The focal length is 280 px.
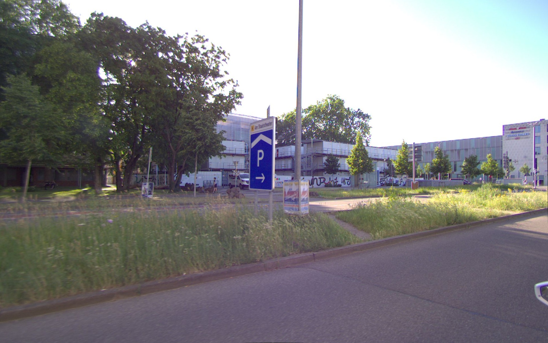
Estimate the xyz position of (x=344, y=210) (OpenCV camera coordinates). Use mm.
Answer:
(2415, 1258, 9868)

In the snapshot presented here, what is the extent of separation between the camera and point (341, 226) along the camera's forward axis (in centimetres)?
715

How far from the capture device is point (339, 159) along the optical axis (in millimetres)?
57907

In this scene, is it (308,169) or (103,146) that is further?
(308,169)

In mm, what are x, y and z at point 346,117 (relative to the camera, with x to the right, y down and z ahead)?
(19543, -15104, 78313)

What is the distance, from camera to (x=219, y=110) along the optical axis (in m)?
24.9

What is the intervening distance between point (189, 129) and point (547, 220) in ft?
61.7

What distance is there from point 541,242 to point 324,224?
15.7ft

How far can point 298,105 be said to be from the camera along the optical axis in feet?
23.5

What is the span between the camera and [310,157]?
2102 inches

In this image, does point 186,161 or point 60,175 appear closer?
point 186,161

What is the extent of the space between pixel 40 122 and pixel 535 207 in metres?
25.1

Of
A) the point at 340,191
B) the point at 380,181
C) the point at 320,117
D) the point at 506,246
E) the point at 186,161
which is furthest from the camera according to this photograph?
the point at 320,117

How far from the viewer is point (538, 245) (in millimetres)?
5933

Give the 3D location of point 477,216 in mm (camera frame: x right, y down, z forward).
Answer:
(6414, 1308, 8953)

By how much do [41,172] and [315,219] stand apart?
187ft

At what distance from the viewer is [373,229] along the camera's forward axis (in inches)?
274

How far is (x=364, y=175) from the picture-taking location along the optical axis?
46.5 metres

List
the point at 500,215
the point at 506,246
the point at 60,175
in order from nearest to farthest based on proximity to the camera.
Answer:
1. the point at 506,246
2. the point at 500,215
3. the point at 60,175

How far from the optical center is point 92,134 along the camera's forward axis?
19835mm

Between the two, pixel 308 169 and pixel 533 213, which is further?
pixel 308 169

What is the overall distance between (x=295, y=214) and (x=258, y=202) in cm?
985

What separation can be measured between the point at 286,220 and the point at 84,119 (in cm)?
2182
